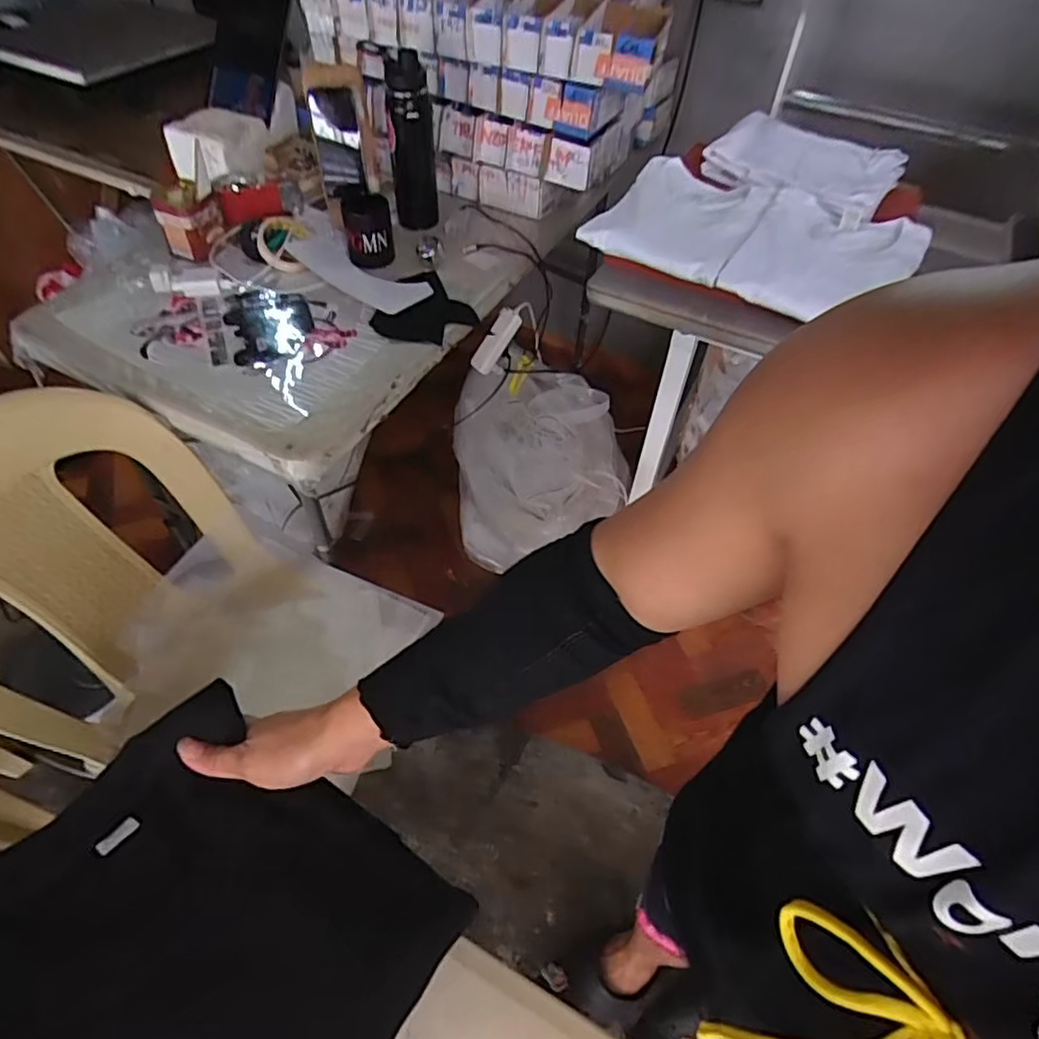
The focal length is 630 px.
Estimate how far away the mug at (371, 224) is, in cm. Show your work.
Edge pixels: (361, 190), (374, 270)
Actual size ~ 13.9 cm
Size in the image = sqrt((374 - 361)**2 + (270 - 190)**2) = 81 px
Depth = focal length * actual size / size in the image = 630 * 13.9 / 81 = 108.1 cm
